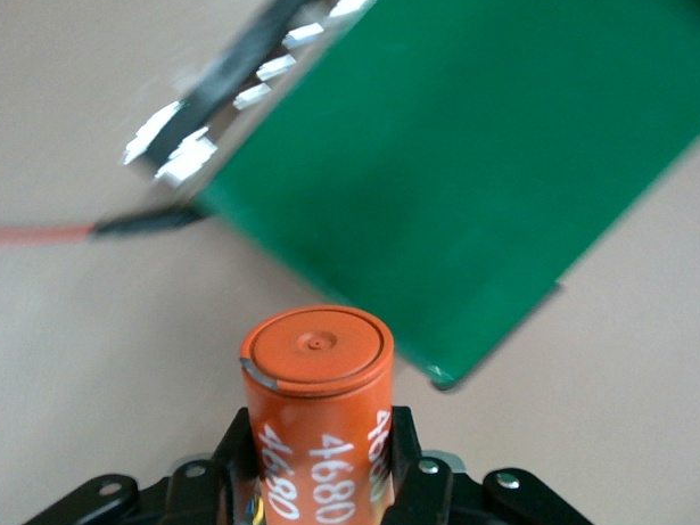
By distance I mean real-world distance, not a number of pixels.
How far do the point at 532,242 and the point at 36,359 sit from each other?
0.268 metres

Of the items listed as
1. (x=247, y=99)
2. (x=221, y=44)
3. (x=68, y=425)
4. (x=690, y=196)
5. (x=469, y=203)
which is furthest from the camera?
(x=690, y=196)

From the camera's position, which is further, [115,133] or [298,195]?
[115,133]

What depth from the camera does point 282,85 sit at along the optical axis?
0.161 m

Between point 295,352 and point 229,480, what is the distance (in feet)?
0.133

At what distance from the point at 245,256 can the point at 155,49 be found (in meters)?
0.110

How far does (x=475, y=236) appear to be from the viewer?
0.633 ft

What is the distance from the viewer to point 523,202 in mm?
191

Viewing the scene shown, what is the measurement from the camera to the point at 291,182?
0.172m

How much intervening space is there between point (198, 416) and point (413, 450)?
19.3 cm

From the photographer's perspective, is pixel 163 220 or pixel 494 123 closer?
pixel 494 123

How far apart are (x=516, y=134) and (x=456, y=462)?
22.7 cm

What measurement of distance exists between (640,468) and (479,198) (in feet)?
1.146

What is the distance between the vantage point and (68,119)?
0.684ft

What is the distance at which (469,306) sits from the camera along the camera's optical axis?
20.5 cm

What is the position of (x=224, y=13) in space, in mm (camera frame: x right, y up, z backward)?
(-59, 117, -207)

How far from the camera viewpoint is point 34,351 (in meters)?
0.243

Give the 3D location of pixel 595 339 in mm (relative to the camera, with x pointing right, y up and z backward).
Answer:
(181, -57, -321)

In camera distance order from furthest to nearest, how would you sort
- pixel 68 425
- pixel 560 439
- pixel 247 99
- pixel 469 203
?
pixel 560 439
pixel 68 425
pixel 469 203
pixel 247 99

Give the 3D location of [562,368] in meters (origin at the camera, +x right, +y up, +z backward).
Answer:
(0.158, -0.079, -0.324)

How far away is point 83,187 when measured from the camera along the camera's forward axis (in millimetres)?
220

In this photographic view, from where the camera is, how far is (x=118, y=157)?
21.8 cm

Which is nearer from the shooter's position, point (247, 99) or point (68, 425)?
point (247, 99)
